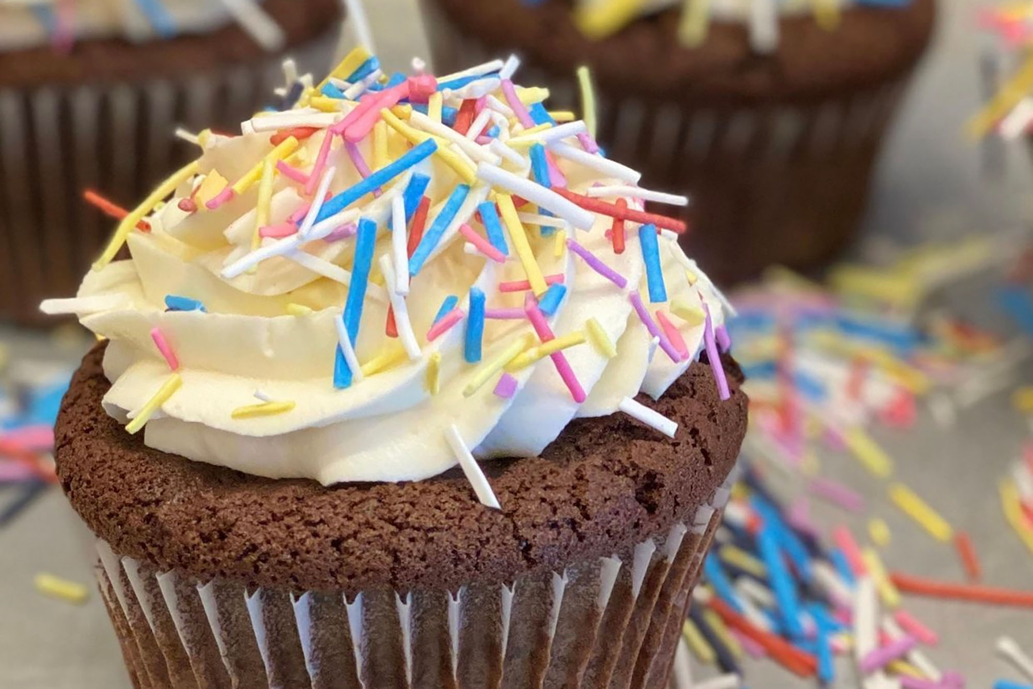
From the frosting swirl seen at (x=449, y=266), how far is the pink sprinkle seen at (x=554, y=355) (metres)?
Approximately 0.015 metres.
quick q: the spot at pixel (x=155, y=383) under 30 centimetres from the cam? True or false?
true
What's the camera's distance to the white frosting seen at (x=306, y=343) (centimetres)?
That's 16.9 centimetres.
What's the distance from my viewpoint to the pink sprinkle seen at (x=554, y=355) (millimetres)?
It's 167 millimetres away.
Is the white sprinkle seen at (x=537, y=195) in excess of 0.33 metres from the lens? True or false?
false
